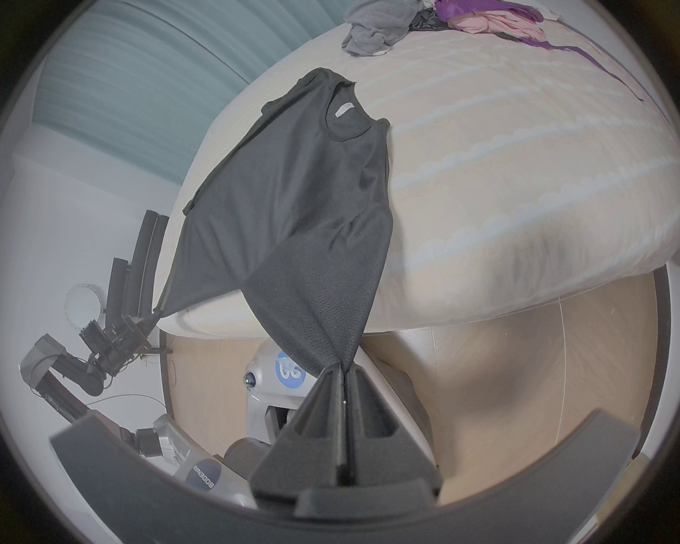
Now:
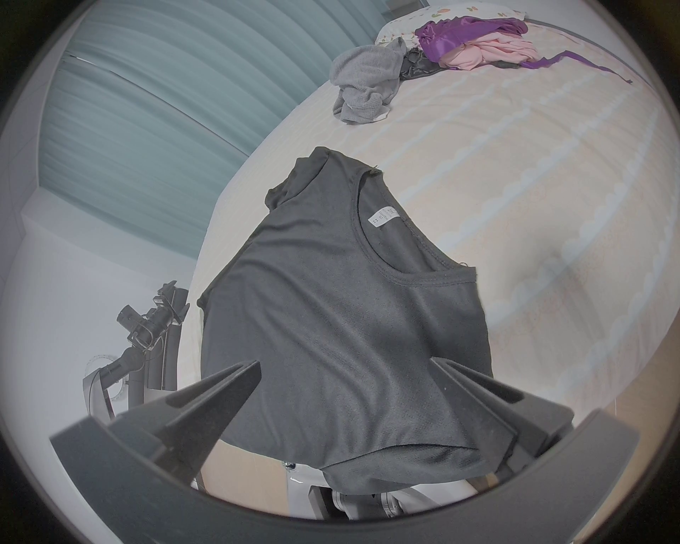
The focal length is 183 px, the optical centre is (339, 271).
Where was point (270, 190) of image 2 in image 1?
[269, 102]
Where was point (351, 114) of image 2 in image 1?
[355, 47]
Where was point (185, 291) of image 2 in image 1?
[165, 217]
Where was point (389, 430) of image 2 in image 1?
[321, 257]
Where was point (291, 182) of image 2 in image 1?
[287, 95]
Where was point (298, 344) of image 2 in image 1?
[263, 207]
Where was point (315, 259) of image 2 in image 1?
[293, 144]
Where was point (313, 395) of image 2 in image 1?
[266, 243]
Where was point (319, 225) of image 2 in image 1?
[303, 122]
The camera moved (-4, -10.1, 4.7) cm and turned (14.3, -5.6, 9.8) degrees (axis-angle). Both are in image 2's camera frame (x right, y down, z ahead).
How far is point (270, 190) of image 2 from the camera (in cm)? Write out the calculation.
Same point in image 1: (269, 102)
Lens distortion: too large to triangulate
Depth by eye ≈ 40.0 cm
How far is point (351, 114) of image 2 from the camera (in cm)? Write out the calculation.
Same point in image 1: (355, 47)
Lens distortion: too large to triangulate
Depth by eye ≈ 30.2 cm
